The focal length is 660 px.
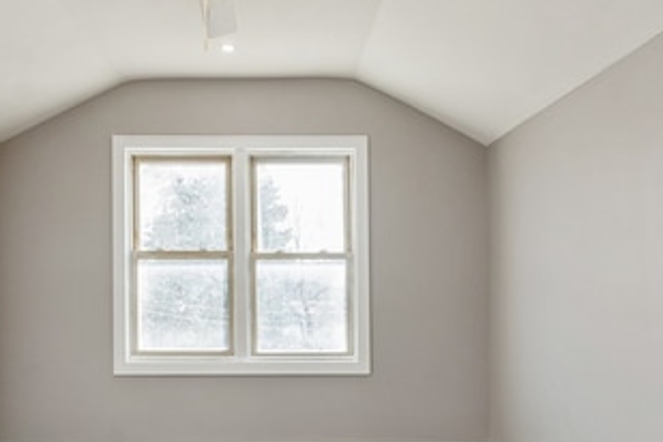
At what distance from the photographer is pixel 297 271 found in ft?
15.0

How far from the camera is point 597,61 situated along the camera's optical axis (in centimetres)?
306

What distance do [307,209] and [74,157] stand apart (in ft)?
5.35

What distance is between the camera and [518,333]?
13.3 ft

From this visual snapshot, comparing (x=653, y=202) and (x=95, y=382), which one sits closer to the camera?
(x=653, y=202)

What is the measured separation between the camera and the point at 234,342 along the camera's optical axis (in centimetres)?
443

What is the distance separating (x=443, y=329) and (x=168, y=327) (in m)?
1.88

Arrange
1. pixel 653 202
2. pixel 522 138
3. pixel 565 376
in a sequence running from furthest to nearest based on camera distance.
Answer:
1. pixel 522 138
2. pixel 565 376
3. pixel 653 202

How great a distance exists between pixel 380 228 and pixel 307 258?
0.54 metres

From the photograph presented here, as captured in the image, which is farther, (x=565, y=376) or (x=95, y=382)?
(x=95, y=382)

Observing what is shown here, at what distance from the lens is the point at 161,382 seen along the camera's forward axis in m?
4.32

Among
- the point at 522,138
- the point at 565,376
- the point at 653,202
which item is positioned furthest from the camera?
the point at 522,138

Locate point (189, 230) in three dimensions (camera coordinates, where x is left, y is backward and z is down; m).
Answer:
(0.99, -4.54, 0.07)

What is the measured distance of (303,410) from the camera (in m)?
4.38

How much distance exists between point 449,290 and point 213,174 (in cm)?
181

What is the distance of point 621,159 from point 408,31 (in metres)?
1.26

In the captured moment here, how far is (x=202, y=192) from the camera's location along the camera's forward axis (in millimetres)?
4579

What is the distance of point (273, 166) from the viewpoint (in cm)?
464

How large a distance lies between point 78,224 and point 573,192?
3070mm

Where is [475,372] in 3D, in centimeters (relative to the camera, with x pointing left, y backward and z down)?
(-96, -448, 103)

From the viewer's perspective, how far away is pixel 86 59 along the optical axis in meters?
3.83

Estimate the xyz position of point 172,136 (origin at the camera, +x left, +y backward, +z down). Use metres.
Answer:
(1.09, -4.47, -0.57)

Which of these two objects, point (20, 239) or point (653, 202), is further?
point (20, 239)
